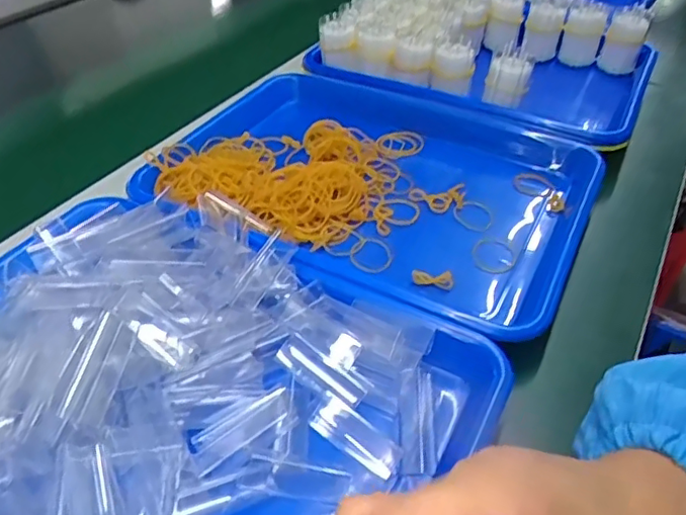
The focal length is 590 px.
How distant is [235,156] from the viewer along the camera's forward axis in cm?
51.2

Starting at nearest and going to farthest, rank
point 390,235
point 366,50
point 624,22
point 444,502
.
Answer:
point 444,502
point 390,235
point 366,50
point 624,22

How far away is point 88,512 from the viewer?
274 mm

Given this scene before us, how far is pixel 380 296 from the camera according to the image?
0.37 m

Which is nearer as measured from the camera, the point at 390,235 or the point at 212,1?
the point at 390,235

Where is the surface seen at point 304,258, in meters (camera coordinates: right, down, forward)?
(-0.026, 0.001, 0.393)

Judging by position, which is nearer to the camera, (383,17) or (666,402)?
(666,402)

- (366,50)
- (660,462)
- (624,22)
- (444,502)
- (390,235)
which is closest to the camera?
(444,502)

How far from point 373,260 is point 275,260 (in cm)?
8.1

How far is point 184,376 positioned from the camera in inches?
12.79

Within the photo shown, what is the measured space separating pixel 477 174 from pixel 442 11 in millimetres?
190

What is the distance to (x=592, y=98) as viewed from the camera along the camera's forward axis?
0.64 m

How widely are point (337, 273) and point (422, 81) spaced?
0.869 feet

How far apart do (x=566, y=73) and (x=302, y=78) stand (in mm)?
307

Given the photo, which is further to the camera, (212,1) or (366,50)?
(212,1)

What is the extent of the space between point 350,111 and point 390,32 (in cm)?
8.3

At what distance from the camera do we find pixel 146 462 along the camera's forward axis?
29.7 centimetres

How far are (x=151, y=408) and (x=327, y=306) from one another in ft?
0.37

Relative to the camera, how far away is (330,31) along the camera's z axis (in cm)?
57.9

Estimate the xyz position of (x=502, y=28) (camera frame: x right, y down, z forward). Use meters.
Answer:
(0.179, -0.256, 0.662)

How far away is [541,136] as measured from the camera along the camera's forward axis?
52.0 cm

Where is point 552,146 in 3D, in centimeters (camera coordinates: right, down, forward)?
(18.3, -9.7, 51.4)

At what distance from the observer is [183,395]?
320mm
